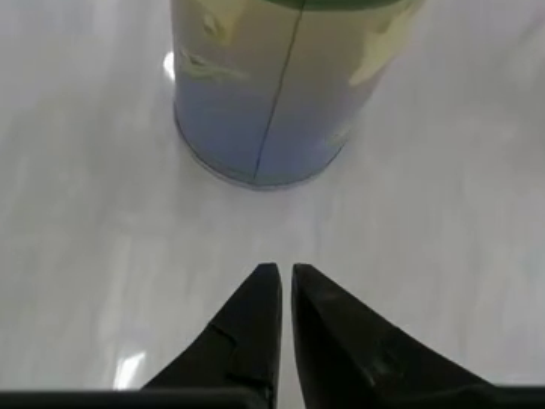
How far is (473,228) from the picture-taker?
185mm

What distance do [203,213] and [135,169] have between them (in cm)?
2.9

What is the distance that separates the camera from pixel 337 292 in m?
0.090

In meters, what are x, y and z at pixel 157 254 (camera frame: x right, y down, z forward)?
(-0.039, 0.017, 0.164)

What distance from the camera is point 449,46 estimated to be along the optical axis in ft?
0.712

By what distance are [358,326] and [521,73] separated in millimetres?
185

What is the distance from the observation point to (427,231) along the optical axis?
0.596ft

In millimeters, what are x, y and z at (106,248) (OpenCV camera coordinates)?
(-56, 15, 162)

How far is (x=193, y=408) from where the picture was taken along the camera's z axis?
35mm

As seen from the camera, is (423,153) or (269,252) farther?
(423,153)

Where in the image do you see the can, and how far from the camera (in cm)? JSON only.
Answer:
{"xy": [290, 61], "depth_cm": 12.0}

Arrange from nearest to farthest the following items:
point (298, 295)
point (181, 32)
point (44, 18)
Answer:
point (298, 295), point (181, 32), point (44, 18)

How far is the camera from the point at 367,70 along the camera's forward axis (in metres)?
0.131

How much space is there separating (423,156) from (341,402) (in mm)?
140

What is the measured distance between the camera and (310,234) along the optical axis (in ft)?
0.573

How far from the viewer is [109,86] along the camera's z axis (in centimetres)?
18.5
